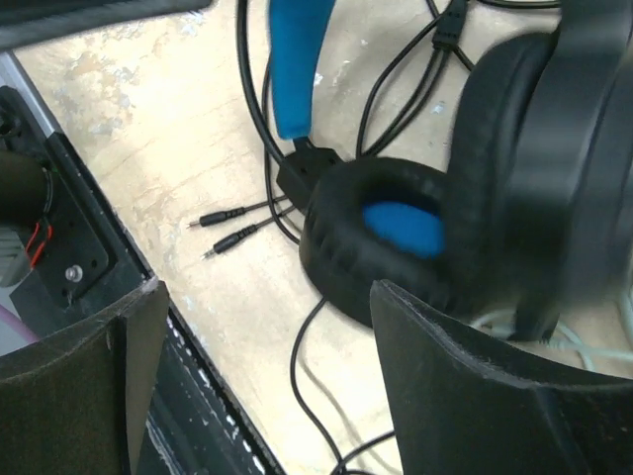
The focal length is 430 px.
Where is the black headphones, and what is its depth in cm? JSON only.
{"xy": [546, 195], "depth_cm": 12.1}
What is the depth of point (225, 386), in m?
0.317
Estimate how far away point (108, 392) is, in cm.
9.6
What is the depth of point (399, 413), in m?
0.119
